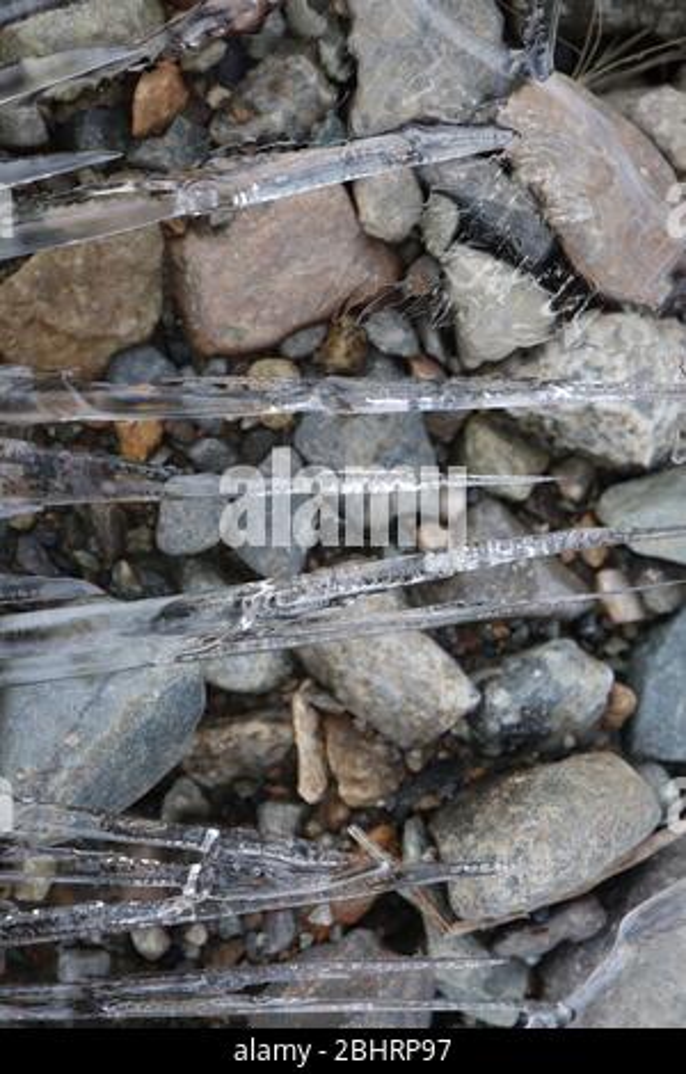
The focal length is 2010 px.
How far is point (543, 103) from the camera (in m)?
0.68
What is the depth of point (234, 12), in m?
0.67
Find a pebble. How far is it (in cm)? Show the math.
Pixel: (545, 832)
Endpoints: (451, 885), (650, 789)
Span in pixels = √((650 - 451)² + (885 - 789)²) = 221 px
True span ≈ 7.6 cm
Depth = focal length × true span / span in pixels = 2010 × 7.6 / 221 = 69.1 cm
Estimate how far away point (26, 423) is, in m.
0.68
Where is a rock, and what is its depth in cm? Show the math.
Pixel: (275, 273)
Endpoints: (179, 307), (371, 241)
Span in pixels = √((371 - 179)² + (307 - 241)²) = 203 px
True span ≈ 6.9 cm
Depth = focal length × true span / span in pixels = 2010 × 6.9 / 203 = 68.3 cm
